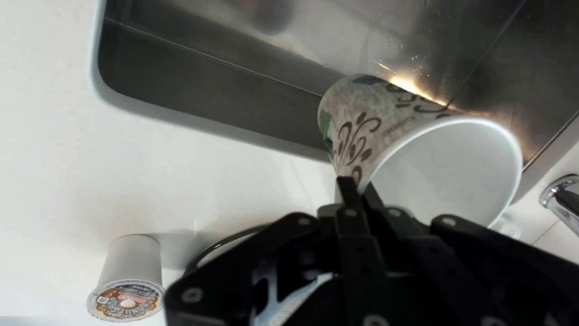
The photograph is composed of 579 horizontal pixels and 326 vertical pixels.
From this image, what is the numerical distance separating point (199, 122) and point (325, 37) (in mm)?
219

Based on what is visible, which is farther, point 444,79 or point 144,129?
point 444,79

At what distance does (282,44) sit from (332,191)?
0.608 feet

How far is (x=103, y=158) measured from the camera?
0.211 m

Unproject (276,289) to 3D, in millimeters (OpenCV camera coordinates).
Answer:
(-5, 41, 110)

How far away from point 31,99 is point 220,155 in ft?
0.358

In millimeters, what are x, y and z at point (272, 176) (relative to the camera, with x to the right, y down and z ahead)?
(-15, 9, 254)

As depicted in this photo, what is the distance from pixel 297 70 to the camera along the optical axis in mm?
392

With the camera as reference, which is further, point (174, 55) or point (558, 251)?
point (558, 251)

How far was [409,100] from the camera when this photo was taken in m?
0.165

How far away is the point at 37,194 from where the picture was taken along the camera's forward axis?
0.704ft

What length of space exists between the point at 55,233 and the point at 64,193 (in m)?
0.039

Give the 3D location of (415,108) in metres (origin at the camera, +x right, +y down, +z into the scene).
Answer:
(0.057, -0.026, 0.154)

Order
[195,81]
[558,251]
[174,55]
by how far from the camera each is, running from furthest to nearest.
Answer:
[558,251] > [174,55] > [195,81]

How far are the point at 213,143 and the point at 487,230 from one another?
167 millimetres

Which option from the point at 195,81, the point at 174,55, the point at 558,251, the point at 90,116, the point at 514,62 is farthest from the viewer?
the point at 514,62

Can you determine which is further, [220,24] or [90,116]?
[220,24]

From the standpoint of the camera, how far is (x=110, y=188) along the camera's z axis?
22.5cm

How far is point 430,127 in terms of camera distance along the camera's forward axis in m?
0.136

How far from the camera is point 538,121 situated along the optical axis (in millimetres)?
381

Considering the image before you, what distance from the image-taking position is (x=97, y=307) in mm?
222

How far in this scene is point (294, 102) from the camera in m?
0.359

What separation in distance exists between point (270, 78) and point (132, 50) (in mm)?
147
